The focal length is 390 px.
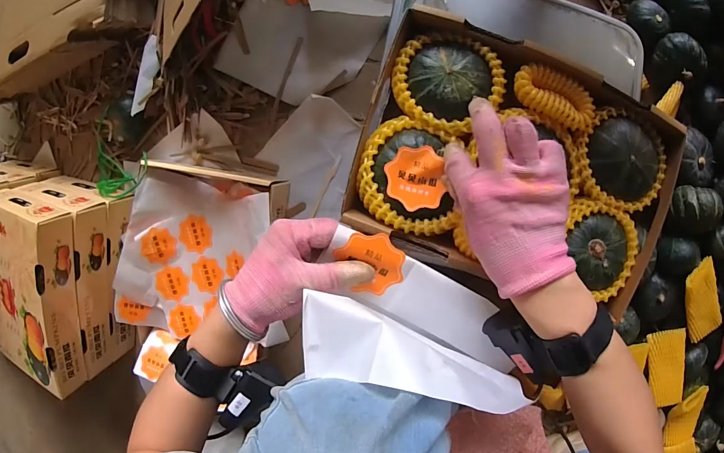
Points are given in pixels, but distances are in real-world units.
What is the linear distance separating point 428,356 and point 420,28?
11.50 inches

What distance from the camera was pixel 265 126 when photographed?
53.3 centimetres

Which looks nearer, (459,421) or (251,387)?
(251,387)

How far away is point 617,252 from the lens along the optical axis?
320mm

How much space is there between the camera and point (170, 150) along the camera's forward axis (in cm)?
54.8

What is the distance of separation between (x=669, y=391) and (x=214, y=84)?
2.664 feet

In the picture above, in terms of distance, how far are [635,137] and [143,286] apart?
0.679 meters

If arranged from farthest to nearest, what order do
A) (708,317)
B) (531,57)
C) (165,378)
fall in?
(708,317) > (531,57) > (165,378)

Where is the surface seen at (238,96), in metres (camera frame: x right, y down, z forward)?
(-0.175, -0.189, 0.516)

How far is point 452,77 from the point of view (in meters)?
0.330

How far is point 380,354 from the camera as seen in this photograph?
0.257 metres

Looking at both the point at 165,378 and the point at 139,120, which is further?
the point at 139,120

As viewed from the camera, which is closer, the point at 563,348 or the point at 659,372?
the point at 563,348

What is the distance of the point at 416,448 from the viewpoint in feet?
0.663

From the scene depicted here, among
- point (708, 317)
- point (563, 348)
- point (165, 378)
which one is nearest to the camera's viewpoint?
point (563, 348)

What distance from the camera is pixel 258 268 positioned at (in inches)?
11.53

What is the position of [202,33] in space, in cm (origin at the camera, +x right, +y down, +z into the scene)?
(-22.0, -27.6, 46.5)

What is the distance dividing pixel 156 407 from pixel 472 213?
0.300m

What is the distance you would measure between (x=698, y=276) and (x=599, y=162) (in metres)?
0.266

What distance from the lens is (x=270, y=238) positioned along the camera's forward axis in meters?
0.300

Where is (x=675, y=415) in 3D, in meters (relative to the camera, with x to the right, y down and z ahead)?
(0.513, 0.287, 0.416)

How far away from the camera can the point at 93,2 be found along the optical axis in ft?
1.244

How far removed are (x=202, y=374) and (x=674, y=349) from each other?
607 mm
